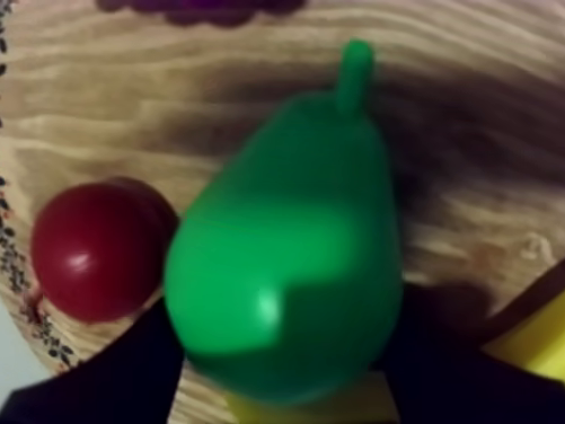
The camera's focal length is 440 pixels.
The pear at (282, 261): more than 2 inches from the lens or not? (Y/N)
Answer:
Y
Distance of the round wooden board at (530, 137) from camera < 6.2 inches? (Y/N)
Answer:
Y
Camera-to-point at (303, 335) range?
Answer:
~3.7 inches
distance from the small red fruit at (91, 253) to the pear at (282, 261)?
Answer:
~3.2 inches
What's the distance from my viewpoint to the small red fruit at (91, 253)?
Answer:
~5.5 inches
